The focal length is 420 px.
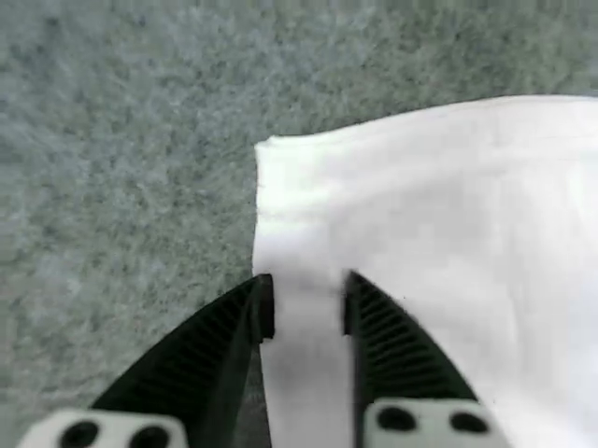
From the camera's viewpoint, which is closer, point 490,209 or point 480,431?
point 480,431

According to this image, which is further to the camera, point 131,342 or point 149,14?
point 131,342

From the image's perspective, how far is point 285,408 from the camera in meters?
0.135

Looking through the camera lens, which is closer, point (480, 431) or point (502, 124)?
point (480, 431)

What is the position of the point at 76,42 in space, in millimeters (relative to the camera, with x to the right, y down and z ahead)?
(-52, -43, 104)

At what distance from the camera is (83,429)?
0.073m

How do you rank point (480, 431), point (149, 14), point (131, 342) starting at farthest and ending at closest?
point (131, 342)
point (149, 14)
point (480, 431)

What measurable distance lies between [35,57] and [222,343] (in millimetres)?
82

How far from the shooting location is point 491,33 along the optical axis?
133mm

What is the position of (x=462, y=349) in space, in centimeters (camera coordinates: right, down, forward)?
(5.7, 4.3, 13.9)

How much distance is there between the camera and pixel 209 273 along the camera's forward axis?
13.3cm

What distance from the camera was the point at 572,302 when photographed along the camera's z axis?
0.454ft

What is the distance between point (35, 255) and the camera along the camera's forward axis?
12.3cm

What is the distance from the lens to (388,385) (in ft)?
0.281

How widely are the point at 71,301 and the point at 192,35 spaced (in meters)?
0.084

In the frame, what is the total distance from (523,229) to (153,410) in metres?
0.120

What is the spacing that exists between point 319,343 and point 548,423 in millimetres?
82

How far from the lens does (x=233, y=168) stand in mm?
130

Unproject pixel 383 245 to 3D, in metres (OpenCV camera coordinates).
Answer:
(0.030, 0.008, 0.135)

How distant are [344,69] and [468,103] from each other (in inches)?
1.65

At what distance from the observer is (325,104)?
0.130m

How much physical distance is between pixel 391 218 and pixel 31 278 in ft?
0.359

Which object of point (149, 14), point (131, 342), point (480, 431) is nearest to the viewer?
point (480, 431)
